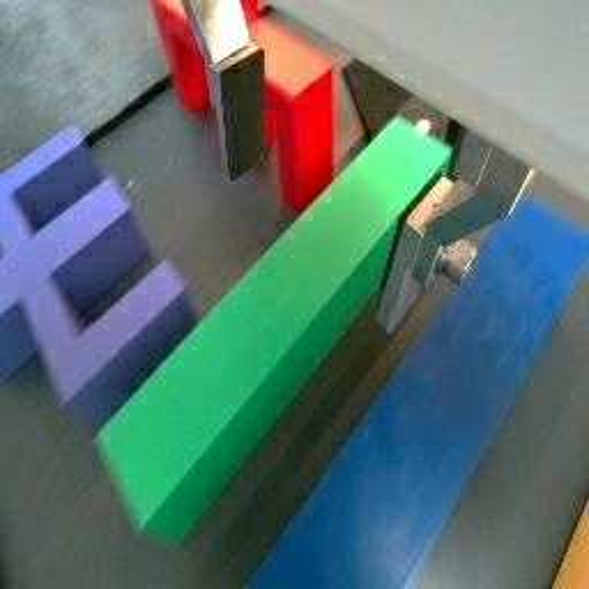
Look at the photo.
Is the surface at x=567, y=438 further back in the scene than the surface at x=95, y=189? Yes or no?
No.
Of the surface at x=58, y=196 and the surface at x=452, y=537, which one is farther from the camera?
My answer is the surface at x=58, y=196.
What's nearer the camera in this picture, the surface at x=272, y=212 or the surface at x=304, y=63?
It looks like the surface at x=304, y=63 is nearer.
